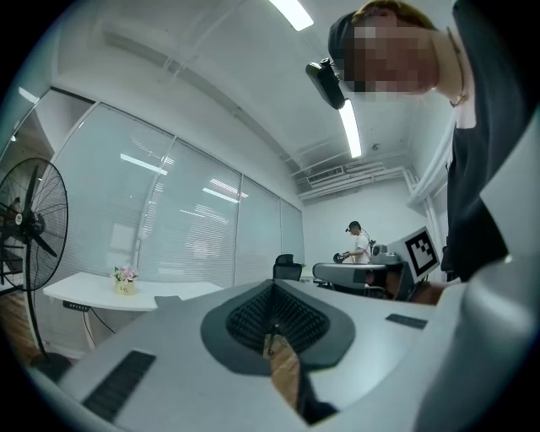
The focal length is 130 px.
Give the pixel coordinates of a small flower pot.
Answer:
(125, 279)

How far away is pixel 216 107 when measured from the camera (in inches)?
66.82

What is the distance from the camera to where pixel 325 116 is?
1.867 metres

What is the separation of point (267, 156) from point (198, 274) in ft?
8.400

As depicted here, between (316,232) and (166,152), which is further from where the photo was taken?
(316,232)

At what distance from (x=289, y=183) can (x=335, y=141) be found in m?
1.484

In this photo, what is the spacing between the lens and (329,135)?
2235mm

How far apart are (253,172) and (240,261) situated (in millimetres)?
1497

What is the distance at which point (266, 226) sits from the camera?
2.205 meters

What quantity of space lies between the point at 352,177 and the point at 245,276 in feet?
9.896

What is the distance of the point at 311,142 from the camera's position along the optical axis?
2.465 m

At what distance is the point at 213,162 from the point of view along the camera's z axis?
158.3cm

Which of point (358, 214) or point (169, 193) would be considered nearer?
point (169, 193)

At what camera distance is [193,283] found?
1.063 metres

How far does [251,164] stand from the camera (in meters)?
2.173

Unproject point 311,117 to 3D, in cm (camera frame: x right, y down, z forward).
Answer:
(75.3, -183.0, 193.9)

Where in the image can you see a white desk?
(77,291)

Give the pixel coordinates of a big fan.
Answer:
(29,229)

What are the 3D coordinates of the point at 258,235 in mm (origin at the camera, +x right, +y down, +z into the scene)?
(-195, 304, 2013)

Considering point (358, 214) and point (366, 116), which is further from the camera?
point (358, 214)
